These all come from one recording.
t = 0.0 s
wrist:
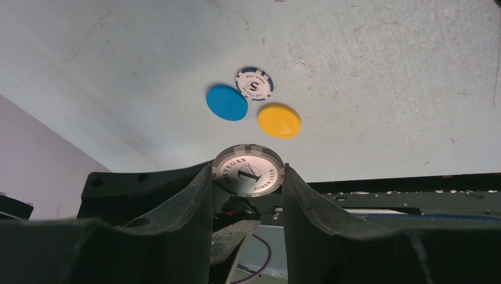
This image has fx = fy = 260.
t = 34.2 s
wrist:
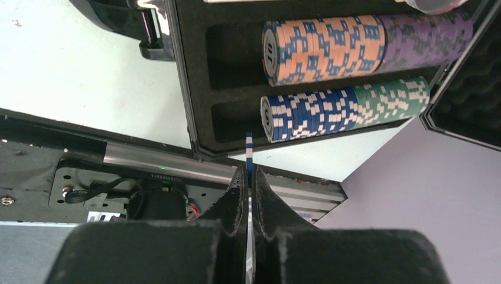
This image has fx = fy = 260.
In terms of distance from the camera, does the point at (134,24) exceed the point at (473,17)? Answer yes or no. No
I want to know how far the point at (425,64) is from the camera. 7.0 in
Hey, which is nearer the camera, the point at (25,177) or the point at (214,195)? The point at (25,177)
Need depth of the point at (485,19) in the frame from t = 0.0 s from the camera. 6.4 in
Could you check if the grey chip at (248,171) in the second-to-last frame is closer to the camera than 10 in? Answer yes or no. Yes
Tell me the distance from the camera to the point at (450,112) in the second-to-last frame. 8.7 in
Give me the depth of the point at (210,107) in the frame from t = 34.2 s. 6.8 in
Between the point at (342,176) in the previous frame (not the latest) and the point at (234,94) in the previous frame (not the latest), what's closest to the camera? The point at (234,94) in the previous frame (not the latest)
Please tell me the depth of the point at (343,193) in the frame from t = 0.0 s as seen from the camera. 14.5 in
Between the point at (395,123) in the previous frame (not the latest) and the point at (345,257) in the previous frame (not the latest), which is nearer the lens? The point at (345,257) in the previous frame (not the latest)
